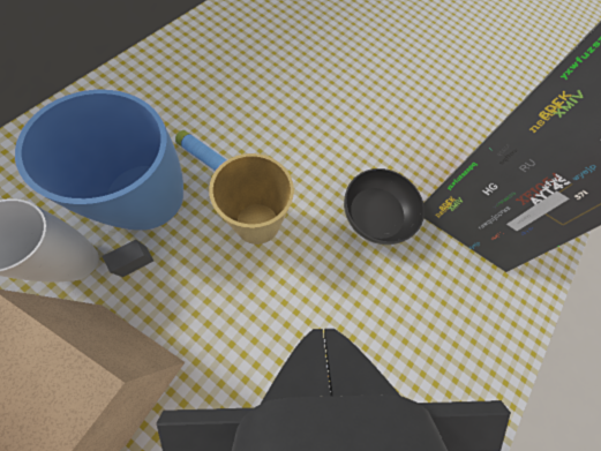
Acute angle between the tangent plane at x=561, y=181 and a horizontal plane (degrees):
73
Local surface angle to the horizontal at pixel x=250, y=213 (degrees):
1
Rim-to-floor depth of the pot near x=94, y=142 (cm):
9.0
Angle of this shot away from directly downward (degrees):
22
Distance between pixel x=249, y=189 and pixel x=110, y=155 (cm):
15.1
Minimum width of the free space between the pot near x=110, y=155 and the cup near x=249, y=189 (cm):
3.8
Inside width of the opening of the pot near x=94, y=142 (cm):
10.0
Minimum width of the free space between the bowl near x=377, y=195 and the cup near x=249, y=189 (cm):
6.6
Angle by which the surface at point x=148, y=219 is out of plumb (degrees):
11
